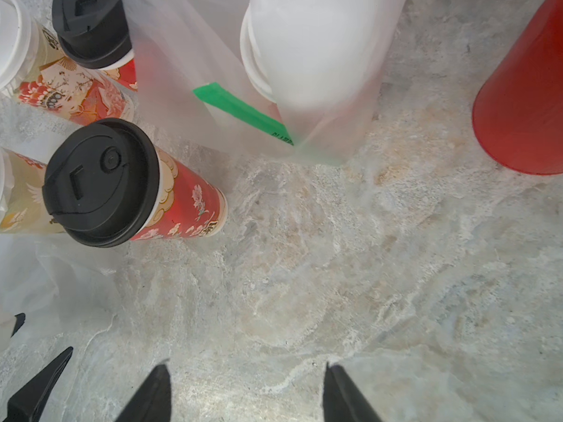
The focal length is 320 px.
1. Nudging the lid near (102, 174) so it sits further from the image's vertical centre line means moving it which way, right or left?
a) left
b) right
a
2. For the shortest reach from an image edge to the lid, should the arm enter from the left or right edge?
a) left
b) right
a
